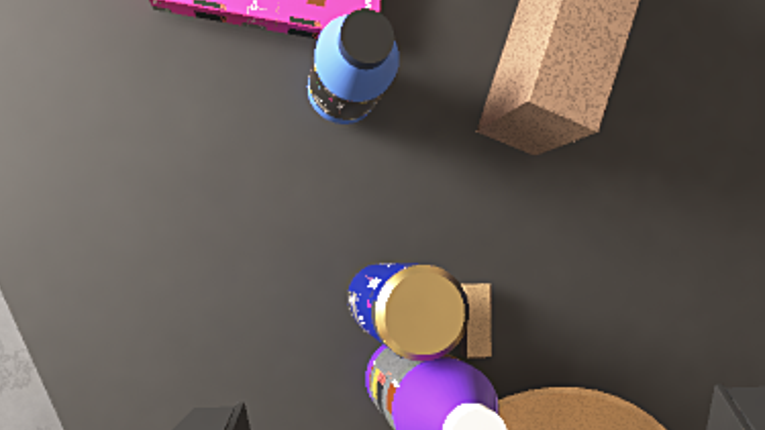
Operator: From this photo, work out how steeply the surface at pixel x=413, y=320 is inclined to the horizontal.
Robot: 0°.
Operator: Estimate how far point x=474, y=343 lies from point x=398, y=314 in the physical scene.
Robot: 5.7 in.
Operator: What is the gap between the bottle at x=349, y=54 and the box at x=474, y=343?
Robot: 5.6 in.
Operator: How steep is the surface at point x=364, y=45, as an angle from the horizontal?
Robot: 0°.
